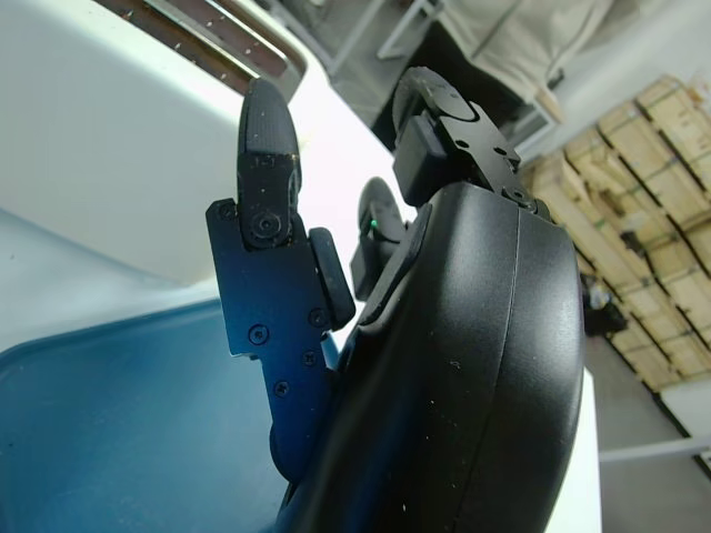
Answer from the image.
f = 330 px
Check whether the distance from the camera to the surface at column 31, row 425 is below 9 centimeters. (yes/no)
no
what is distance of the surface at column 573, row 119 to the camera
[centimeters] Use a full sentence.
In this image, the depth of the surface at column 573, row 119 is roughly 270 centimeters.
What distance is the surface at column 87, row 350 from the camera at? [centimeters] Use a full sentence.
The surface at column 87, row 350 lies at roughly 20 centimeters from the camera.
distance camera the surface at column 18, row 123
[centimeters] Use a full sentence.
In this image, the depth of the surface at column 18, row 123 is roughly 15 centimeters.
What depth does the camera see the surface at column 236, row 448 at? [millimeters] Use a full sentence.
Along the camera's viewing axis, the surface at column 236, row 448 is 217 millimeters out.
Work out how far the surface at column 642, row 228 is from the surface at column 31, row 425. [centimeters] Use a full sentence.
A straight line from the surface at column 642, row 228 to the surface at column 31, row 425 would be 317 centimeters long.
